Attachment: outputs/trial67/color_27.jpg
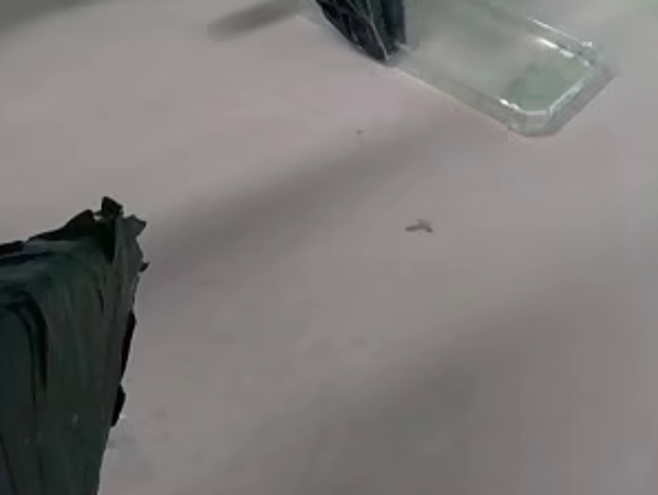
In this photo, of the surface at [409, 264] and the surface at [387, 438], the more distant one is the surface at [409, 264].
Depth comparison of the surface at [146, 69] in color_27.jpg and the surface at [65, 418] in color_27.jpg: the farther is the surface at [146, 69] in color_27.jpg.
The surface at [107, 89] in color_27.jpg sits 0.310 m from the camera.
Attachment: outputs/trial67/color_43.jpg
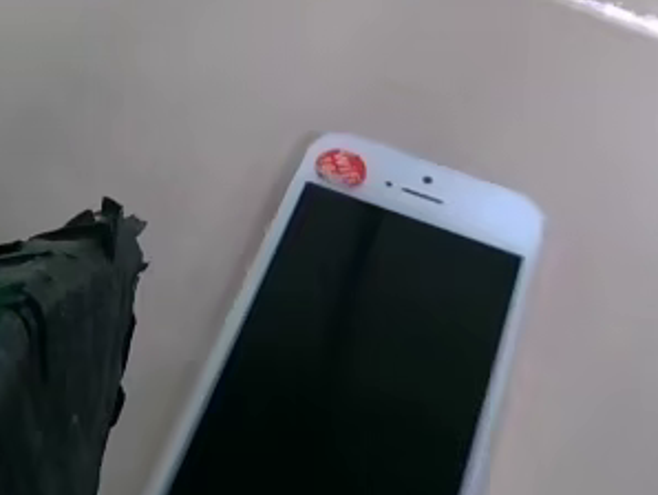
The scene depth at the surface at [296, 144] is 0.196 m.
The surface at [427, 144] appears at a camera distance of 0.199 m.
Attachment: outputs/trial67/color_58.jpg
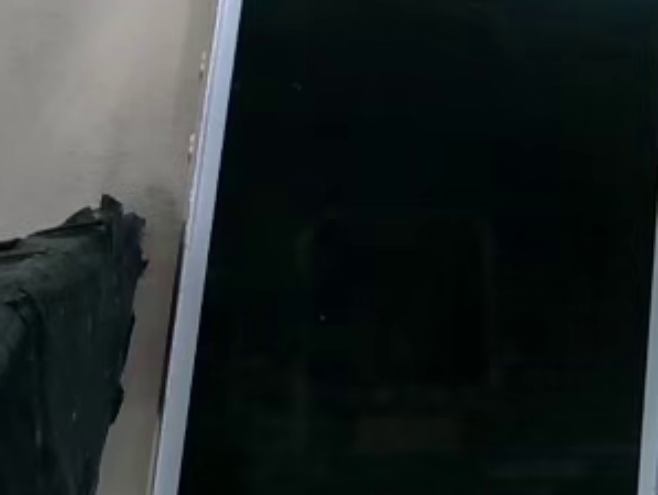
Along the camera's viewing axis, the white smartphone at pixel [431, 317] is 0.097 m out.
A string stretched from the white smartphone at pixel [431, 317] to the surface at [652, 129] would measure 0.034 m.
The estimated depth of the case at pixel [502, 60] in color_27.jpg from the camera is 0.333 m.
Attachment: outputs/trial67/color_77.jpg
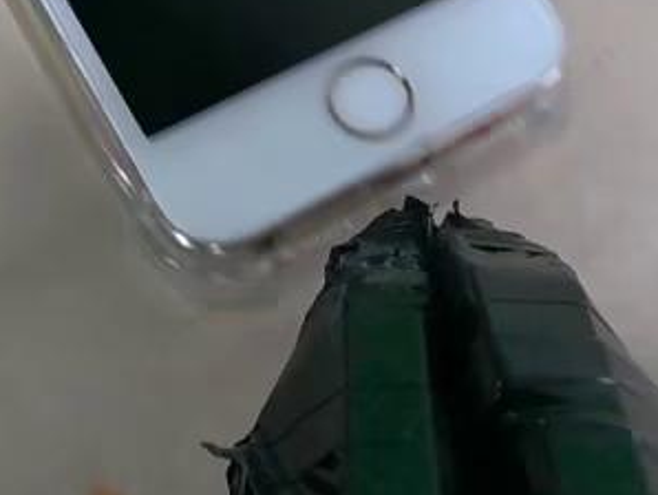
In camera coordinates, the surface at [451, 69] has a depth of 0.108 m.
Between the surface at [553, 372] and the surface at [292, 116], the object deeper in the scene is the surface at [292, 116].
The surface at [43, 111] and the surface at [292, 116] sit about 0.032 m from each other.
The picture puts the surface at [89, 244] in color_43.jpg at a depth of 0.092 m.
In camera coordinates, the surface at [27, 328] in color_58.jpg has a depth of 0.070 m.
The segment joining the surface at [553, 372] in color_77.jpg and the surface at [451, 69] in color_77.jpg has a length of 0.053 m.
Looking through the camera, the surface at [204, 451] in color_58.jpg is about 0.096 m away.
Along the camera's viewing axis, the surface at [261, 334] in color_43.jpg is 0.171 m out.
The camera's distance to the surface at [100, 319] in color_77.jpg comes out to 0.102 m.
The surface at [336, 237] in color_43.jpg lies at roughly 0.184 m from the camera.
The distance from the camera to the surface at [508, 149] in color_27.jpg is 0.302 m.
